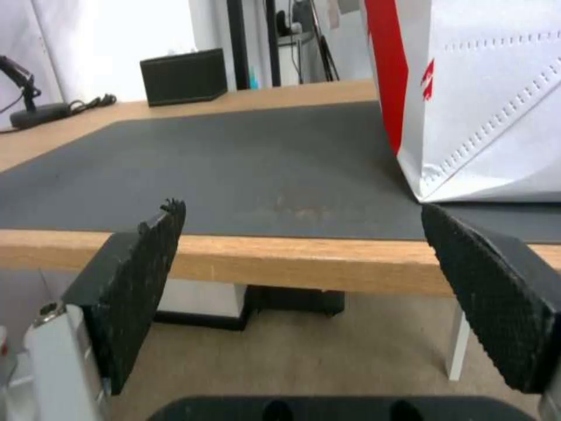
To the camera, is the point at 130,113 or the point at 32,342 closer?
the point at 32,342

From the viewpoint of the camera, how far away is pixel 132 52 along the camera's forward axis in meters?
0.91

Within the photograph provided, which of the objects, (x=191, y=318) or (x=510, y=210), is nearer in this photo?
(x=510, y=210)

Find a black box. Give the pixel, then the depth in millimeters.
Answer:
(183, 75), 773 millimeters

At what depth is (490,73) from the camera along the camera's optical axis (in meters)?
0.21

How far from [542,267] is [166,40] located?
997 millimetres

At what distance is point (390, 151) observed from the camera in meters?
0.36

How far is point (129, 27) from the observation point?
2.910 ft

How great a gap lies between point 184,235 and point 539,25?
0.31 meters

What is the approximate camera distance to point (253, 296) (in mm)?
1307

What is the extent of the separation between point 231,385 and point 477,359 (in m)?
0.89

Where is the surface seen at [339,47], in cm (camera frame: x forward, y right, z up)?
(283.0, 58.0, 121.7)

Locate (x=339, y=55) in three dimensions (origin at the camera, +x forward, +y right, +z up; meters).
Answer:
(2.856, 0.585, 1.171)

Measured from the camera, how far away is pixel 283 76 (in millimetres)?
1868

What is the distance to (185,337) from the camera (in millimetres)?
1272

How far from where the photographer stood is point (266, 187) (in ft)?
1.08

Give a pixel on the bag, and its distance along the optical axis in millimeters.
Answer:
(484, 99), 222 millimeters

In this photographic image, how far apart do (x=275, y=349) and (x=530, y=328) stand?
3.771ft

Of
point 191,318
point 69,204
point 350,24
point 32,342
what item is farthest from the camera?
point 350,24
